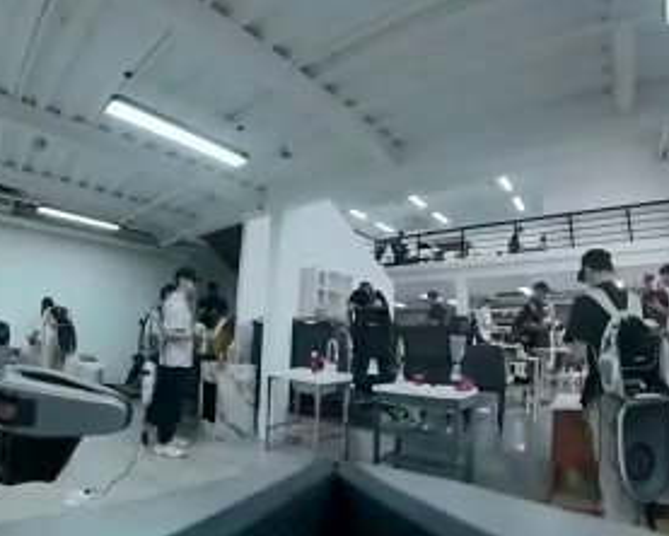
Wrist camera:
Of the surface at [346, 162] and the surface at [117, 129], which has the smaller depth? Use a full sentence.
Between the surface at [346, 162] and the surface at [117, 129], the lens is nearest to the surface at [117, 129].
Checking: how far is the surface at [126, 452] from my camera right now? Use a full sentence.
The distance from the camera to the surface at [126, 452] is 281 cm.
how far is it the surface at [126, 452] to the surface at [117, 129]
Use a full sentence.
The distance of the surface at [126, 452] from the surface at [117, 129] is about 304 cm.
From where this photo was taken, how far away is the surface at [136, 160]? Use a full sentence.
In this image, the depth of the surface at [136, 160] is roughly 330 cm.
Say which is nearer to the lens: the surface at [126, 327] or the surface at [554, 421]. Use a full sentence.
Of the surface at [126, 327] and the surface at [554, 421], nearest the camera position is the surface at [554, 421].
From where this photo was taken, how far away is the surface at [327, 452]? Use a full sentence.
The camera sees the surface at [327, 452] at a depth of 344 cm.
